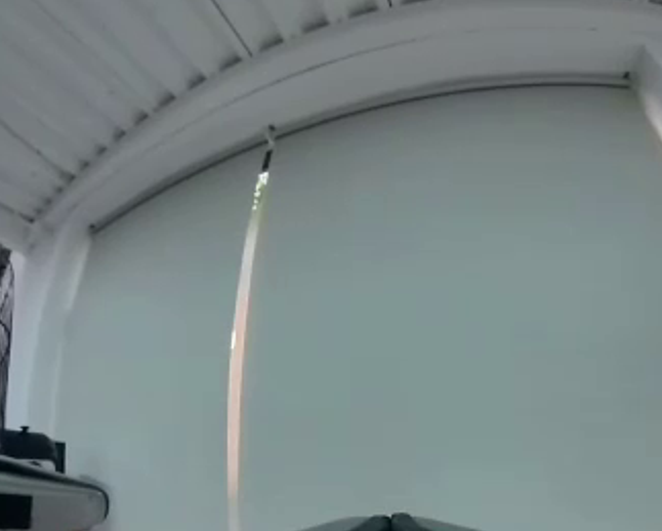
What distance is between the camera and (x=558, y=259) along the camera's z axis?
947 millimetres

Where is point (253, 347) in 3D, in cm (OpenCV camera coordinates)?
(-33.9, 33.5, 130.4)

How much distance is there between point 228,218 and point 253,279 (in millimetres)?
480

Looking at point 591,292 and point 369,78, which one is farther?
point 369,78

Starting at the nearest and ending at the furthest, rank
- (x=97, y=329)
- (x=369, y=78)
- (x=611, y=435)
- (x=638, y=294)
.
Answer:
1. (x=611, y=435)
2. (x=638, y=294)
3. (x=369, y=78)
4. (x=97, y=329)

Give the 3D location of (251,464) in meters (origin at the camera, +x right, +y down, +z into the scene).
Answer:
(-0.348, 0.759, 1.068)

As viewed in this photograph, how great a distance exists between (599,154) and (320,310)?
136.6 centimetres

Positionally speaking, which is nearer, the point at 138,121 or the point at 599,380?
the point at 599,380

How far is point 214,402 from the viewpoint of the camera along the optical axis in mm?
1270

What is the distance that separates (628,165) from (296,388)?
5.483 feet

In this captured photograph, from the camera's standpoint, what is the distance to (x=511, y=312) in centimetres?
93.0

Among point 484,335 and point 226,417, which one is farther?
point 226,417

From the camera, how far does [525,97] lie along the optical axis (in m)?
1.374

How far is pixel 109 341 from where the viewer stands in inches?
72.54

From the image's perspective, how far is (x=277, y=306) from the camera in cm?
134.2

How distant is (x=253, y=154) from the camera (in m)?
1.957

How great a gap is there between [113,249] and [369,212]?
2053 mm

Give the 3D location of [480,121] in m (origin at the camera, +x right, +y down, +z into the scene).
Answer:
(0.668, -0.713, 1.387)

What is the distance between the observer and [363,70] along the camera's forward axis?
1.633 m

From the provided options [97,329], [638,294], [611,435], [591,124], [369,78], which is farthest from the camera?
[97,329]

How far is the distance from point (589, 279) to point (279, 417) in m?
1.252

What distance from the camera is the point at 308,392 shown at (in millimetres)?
1103

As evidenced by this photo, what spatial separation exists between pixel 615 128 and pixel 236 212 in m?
1.919
